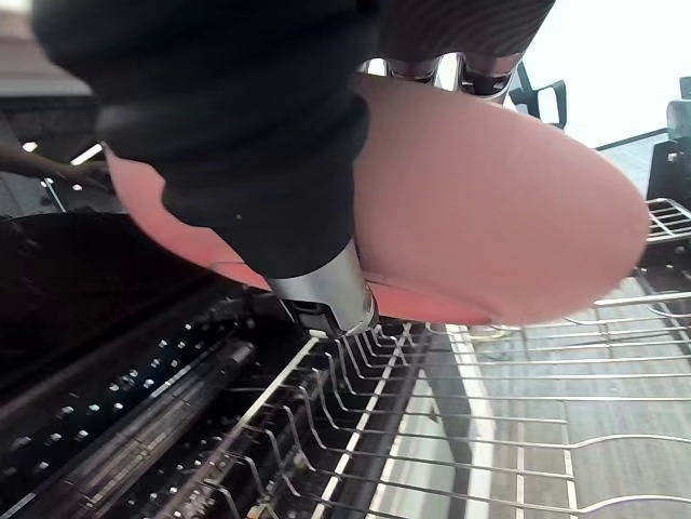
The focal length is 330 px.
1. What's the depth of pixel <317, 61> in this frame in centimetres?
3.9
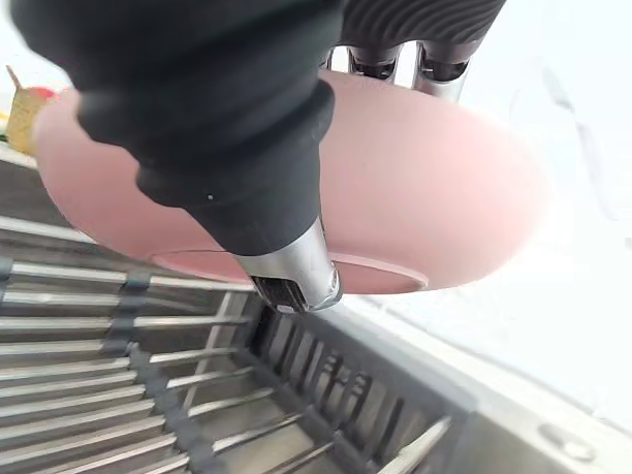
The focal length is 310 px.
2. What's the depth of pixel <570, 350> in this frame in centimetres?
28.0
